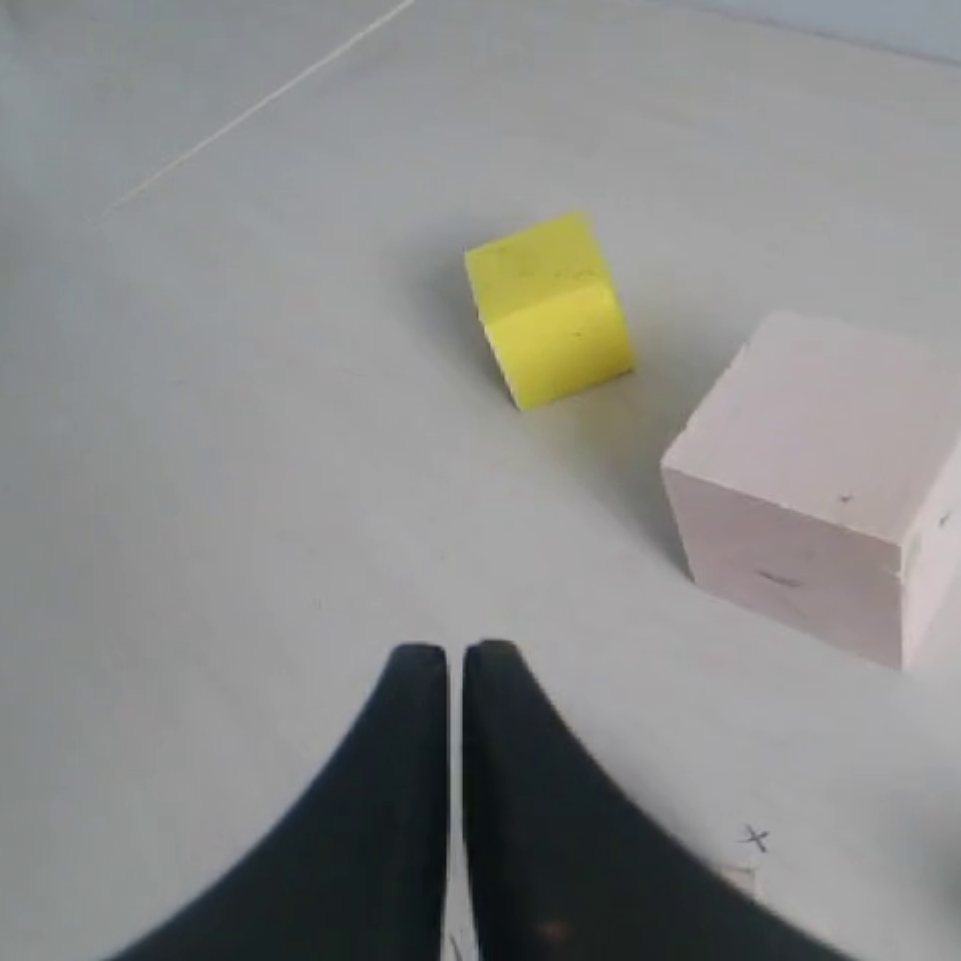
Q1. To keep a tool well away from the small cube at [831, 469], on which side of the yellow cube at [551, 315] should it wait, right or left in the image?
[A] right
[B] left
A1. [B]

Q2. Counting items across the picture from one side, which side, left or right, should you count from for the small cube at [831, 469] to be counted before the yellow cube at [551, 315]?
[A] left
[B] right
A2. [B]

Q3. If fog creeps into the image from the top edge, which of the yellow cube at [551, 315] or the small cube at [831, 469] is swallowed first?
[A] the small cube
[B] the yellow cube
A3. [B]

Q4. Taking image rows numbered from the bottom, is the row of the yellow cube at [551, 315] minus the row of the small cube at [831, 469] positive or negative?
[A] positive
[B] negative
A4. [A]

